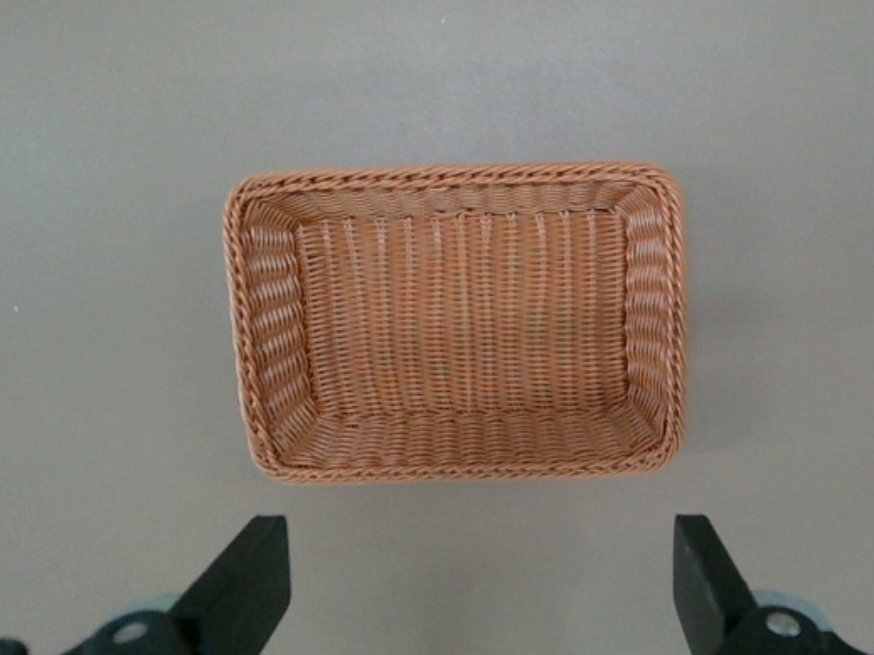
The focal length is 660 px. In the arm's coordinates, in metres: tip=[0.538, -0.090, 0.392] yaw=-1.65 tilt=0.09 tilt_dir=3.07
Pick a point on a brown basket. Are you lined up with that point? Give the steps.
Brown basket: pixel (445, 322)
Going straight down, the gripper lands at: (511, 276)
Offset right in the image ≈ -0.056 m
Offset up in the image ≈ -0.038 m
Image right, in the arm's axes = (cos(yaw), sin(yaw)) = (cos(-1.65), sin(-1.65)) = (-0.079, -0.997)
Image up, in the arm's axes = (-sin(yaw), cos(yaw)) = (0.997, -0.079)
Move = offset right × image right + offset up × image up = -0.056 × (-0.079, -0.997) + (-0.038) × (0.997, -0.079) = (-0.033, 0.059) m
New position = tip + move = (0.538, -0.090) + (-0.033, 0.059) = (0.505, -0.031) m
Distance to move = √((-0.033)² + 0.059²) = 0.068 m
Lined up (within 0.02 m)? 0.068 ≥ 0.02, so no
